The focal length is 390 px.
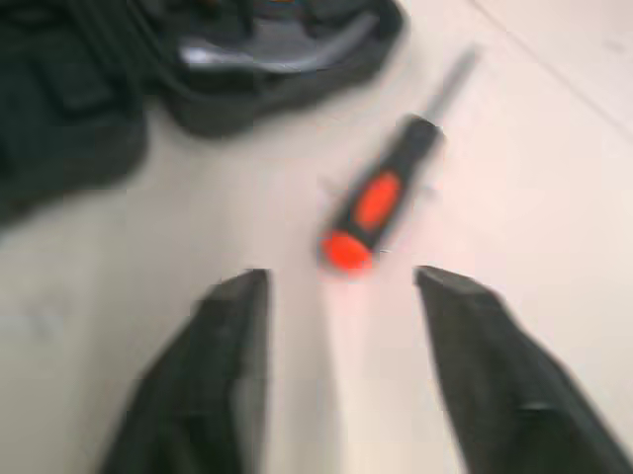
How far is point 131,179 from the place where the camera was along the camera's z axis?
6.76 inches

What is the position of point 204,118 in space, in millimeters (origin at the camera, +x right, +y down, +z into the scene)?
(-50, -55, 176)

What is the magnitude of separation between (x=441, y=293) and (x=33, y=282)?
148 mm

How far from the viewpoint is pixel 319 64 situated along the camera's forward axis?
19.3 centimetres

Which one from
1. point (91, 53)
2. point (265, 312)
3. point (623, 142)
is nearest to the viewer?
point (265, 312)

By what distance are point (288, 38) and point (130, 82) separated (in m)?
0.081

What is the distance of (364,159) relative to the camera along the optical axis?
195 millimetres

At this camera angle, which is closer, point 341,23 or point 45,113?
point 45,113

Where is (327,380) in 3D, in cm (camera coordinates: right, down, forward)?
(0.5, 5.2, 14.4)

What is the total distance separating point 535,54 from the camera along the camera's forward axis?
0.833ft

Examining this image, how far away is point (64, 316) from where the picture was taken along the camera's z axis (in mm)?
143

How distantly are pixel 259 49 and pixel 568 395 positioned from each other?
18.9 centimetres

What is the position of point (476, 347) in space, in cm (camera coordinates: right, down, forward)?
(3.0, 2.0, 7.1)

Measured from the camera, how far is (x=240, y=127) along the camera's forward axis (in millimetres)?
186

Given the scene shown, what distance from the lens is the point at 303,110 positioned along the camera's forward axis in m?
0.204

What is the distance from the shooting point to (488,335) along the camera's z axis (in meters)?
0.067

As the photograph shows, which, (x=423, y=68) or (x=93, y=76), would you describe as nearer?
(x=93, y=76)

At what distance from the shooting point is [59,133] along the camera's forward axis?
17.2cm

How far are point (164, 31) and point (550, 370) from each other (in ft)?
0.703

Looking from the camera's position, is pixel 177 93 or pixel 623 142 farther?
pixel 623 142

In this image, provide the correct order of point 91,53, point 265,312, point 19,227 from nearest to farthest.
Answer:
1. point 265,312
2. point 19,227
3. point 91,53

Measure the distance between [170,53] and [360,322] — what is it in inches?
6.00

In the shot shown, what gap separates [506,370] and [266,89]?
0.161 metres
